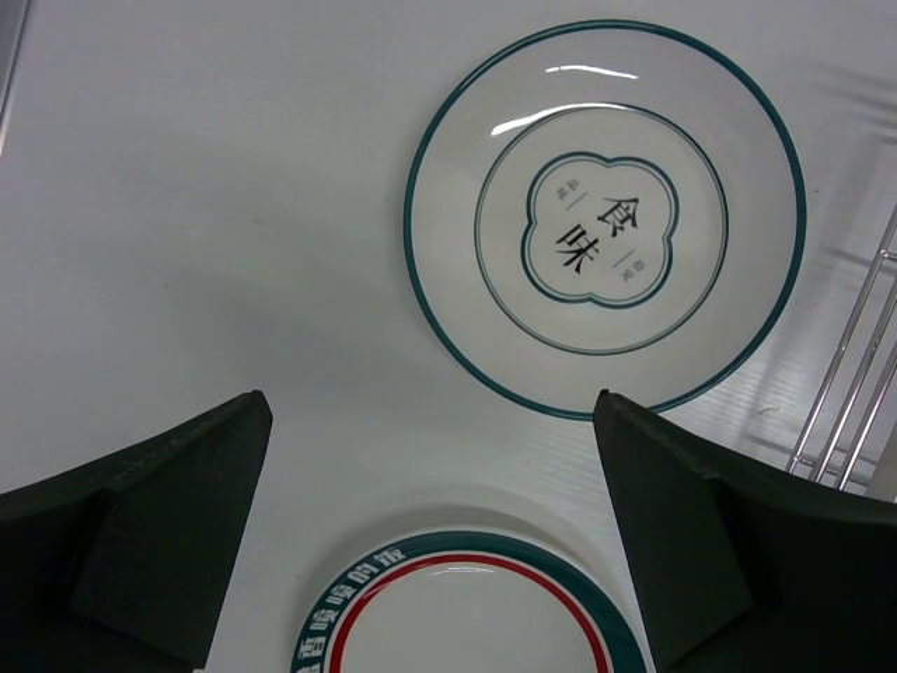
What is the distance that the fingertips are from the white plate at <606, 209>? 187 millimetres
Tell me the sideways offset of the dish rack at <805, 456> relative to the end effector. right 197 millimetres
